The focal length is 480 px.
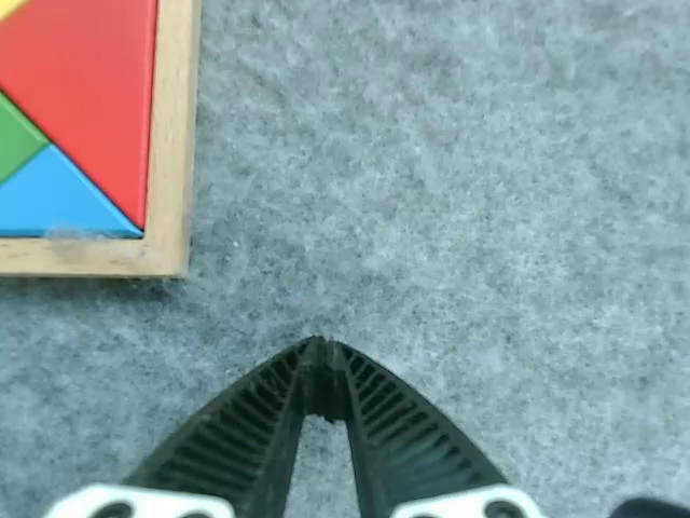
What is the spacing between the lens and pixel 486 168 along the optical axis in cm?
14.5

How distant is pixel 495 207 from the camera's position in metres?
0.143

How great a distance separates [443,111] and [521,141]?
2.5 cm

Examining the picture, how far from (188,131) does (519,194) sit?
9.6cm

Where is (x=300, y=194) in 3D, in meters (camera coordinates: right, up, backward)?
(-0.016, 0.018, -0.138)

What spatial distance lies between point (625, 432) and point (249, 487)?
0.111m

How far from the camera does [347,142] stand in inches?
5.58

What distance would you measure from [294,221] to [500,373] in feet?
0.237

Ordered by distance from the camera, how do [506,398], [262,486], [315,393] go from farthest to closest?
[506,398] → [315,393] → [262,486]

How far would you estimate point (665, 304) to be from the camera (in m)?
0.144

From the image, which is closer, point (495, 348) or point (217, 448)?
point (217, 448)

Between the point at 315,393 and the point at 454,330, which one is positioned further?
the point at 454,330

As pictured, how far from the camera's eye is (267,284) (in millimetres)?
134

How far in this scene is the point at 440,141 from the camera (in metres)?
0.144

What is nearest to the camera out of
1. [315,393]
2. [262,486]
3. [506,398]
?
[262,486]

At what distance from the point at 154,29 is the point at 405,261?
0.309 ft

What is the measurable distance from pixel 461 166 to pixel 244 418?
0.304 ft

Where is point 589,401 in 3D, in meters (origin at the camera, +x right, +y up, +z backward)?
(0.066, -0.040, -0.139)

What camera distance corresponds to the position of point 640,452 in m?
0.138

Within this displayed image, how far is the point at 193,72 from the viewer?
13.9cm

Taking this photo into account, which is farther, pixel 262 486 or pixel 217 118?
pixel 217 118

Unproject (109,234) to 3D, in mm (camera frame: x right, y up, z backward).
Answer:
(-64, 6, -125)

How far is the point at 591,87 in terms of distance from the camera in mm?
152
